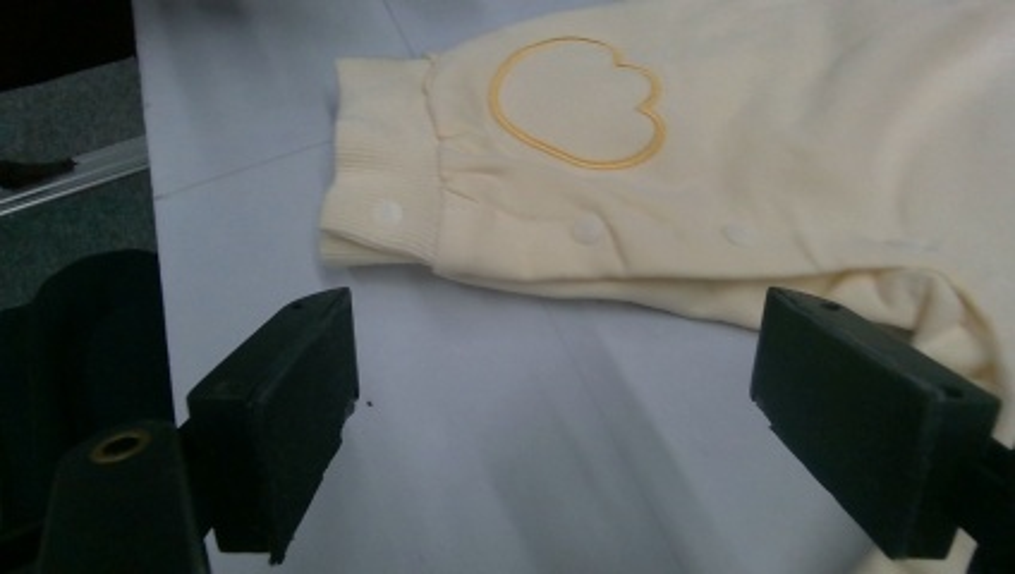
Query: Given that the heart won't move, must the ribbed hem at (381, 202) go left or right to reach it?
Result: Right
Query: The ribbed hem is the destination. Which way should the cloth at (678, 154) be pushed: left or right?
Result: Left
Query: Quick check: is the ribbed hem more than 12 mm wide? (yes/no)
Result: Yes
